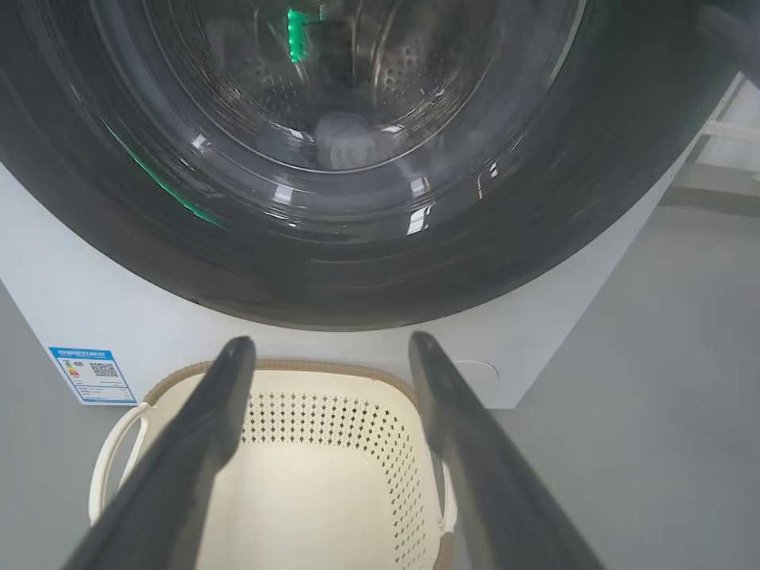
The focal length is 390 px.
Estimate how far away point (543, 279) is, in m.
0.37
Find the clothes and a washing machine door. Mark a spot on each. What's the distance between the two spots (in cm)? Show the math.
Clothes: pixel (343, 142), depth ≈ 30.7 cm
Washing machine door: pixel (74, 199), depth ≈ 26.2 cm
Gap in the image plane ≈ 19.3 cm
Depth gap = 30.7 − 26.2 = 4.5 cm
Straight-line distance = √(gap in the image plane² + depth gap²) = √(19.3² + 4.5²) = 19.8 cm
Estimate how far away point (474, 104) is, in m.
0.28
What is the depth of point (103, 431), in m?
0.47
